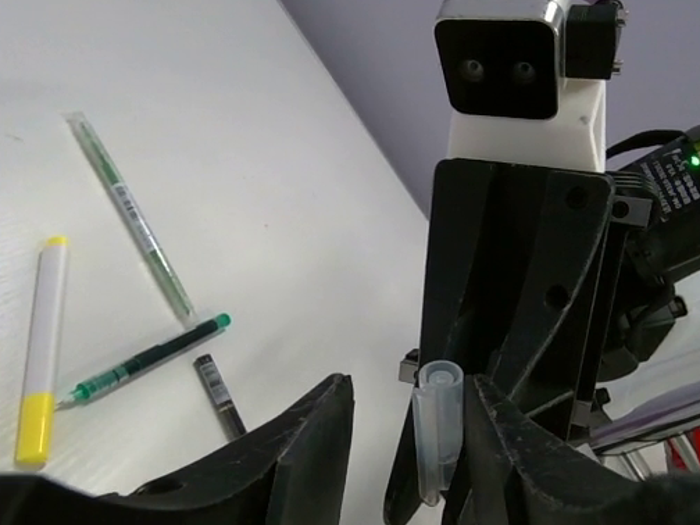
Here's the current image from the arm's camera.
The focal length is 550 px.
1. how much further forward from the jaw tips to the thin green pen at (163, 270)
16.0 cm
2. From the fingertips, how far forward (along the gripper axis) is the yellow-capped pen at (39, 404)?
4.7 cm
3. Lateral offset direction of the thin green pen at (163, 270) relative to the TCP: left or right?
left
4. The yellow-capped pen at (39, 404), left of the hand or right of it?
left
